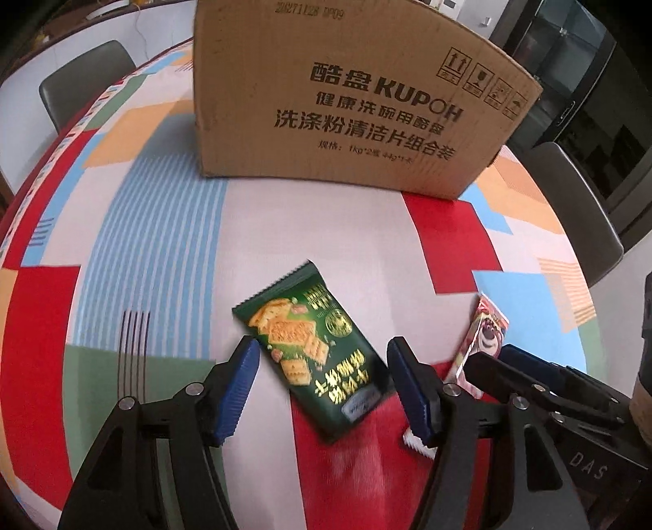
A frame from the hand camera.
Point column 256, row 473 and the snack bar at column 487, row 332: which is further from the camera?
snack bar at column 487, row 332

Any idea how far the snack bar at column 487, row 332 is from the large cardboard box at column 346, row 94, in inches? Number only.
7.0

Can you tell how far the large cardboard box at column 346, row 94 is from the camera, in inches? Number only.
4.5

Camera distance of the green cracker packet at column 316, row 350, in inches? Number only.
4.5

whether point column 474, row 200 is farther from the viewer than point column 257, row 166
(yes/no)
Yes.

How far back from the lens is point column 156, row 343, in inches? Number only.
4.2

Depth check: which is nearer the camera, point column 260, row 317 or point column 536, row 309?
point column 260, row 317

